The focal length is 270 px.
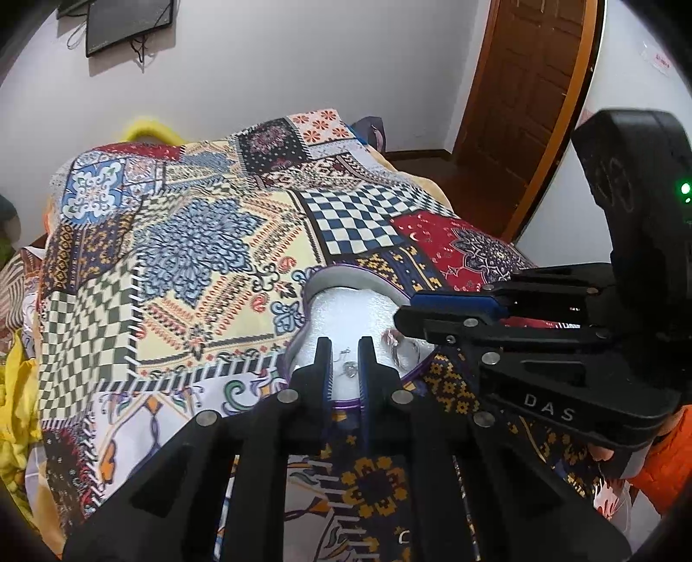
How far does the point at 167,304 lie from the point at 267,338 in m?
0.090

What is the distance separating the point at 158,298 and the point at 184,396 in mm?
88

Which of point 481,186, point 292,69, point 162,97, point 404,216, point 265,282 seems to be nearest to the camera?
point 265,282

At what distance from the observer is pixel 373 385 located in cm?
8.6

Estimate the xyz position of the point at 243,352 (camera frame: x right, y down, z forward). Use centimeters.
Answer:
(-7.2, 5.1, 16.9)

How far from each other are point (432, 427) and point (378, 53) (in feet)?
5.335

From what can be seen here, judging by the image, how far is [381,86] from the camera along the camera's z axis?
124.6 cm

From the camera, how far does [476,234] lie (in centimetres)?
28.9

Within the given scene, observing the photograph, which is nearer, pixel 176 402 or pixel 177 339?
pixel 176 402

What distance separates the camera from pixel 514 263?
0.841 feet

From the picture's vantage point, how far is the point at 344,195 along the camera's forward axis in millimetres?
303

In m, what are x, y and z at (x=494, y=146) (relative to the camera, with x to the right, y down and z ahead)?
(1.021, -0.916, 1.470)

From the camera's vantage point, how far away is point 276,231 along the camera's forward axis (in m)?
0.233

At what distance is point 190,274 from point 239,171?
1.228ft

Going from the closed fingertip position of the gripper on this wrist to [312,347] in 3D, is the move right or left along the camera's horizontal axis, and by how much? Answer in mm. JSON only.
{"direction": "left", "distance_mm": 22}

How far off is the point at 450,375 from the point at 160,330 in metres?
0.220

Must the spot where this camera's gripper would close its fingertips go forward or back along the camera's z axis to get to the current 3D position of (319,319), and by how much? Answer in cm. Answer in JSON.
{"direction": "forward", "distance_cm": 5.2}

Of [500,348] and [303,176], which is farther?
[303,176]

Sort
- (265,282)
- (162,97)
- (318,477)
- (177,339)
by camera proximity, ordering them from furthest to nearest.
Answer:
(162,97) > (265,282) > (177,339) > (318,477)

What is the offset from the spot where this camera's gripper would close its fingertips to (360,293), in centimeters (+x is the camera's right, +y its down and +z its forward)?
(1.0, -2.4, 6.4)

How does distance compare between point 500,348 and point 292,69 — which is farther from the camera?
point 292,69

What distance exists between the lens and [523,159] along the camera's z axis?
130.8cm

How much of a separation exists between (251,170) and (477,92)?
1813 millimetres

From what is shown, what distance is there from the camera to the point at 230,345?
168 millimetres

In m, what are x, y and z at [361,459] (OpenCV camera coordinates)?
(0.009, 0.112, 0.136)

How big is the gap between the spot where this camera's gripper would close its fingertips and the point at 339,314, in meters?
0.054

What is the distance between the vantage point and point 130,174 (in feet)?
1.057
